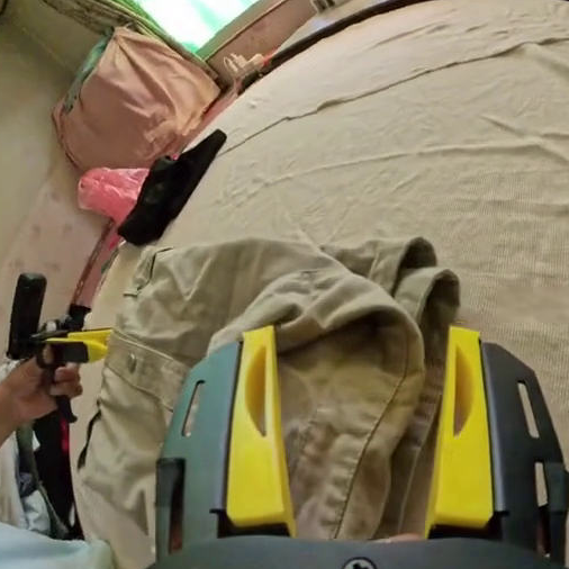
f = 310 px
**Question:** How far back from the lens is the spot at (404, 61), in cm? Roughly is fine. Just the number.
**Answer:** 37

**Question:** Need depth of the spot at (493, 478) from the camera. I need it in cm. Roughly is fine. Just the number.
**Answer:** 5

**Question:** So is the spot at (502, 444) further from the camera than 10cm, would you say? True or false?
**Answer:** false

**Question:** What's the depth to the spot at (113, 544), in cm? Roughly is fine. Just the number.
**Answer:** 29

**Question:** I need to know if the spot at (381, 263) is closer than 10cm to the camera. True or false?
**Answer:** false

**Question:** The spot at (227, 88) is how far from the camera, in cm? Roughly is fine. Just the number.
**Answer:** 170

